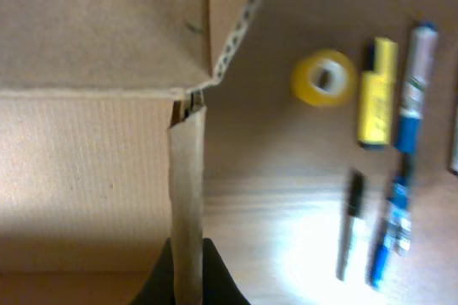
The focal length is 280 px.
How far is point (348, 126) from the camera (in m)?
0.31
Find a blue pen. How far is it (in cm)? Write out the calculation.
Pixel: (425, 33)
Opposite edges: (401, 151), (427, 23)
Size in pixels = √((427 − 401)² + (151 − 23)²) = 131 px
Real size ≈ 14.4 cm
Depth = focal length × real size ÷ size in pixels = 280 × 14.4 ÷ 131 = 30.8 cm
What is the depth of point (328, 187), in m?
0.32
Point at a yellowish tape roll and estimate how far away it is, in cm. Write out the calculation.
Pixel: (325, 72)
Opposite edges: (324, 49), (324, 106)
Size in pixels = 106 − 49 = 57 px
Real size ≈ 5.7 cm
Depth = focal length × real size ÷ size in pixels = 280 × 5.7 ÷ 57 = 28.0 cm
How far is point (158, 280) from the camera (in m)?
0.06
